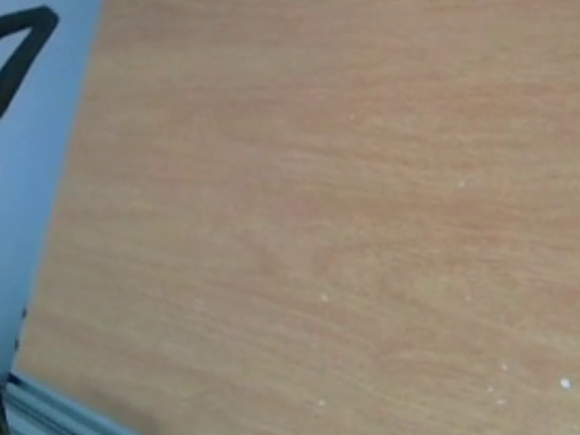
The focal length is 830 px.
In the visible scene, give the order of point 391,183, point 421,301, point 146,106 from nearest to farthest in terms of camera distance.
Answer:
point 421,301
point 391,183
point 146,106

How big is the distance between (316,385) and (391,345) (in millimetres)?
62

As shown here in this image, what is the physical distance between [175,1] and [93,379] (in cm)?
31.0

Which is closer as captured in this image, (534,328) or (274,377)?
(534,328)

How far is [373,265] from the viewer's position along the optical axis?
48.0cm

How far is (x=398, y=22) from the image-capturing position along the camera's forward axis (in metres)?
0.49

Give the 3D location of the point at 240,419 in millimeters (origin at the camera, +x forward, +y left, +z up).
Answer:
(543, 30, -127)

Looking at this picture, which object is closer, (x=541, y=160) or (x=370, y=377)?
(x=541, y=160)

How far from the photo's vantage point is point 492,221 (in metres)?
0.42

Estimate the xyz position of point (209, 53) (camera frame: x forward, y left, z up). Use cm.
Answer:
(63.8, 6.1, 12.7)

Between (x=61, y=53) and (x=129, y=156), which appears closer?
(x=129, y=156)

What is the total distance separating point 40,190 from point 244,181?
34.3 cm

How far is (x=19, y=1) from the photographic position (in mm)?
816

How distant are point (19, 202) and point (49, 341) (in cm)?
16.8

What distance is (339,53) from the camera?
53.0cm

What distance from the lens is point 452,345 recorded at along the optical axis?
0.43 metres

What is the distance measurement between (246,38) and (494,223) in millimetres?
267

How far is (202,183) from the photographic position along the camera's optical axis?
61.5cm

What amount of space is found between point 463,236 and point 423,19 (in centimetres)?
13.6

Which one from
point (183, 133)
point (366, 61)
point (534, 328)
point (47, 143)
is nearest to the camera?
point (534, 328)

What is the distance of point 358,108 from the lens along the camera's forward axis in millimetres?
510

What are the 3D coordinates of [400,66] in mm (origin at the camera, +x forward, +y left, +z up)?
(488, -66, 91)

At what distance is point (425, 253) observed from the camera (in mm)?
452
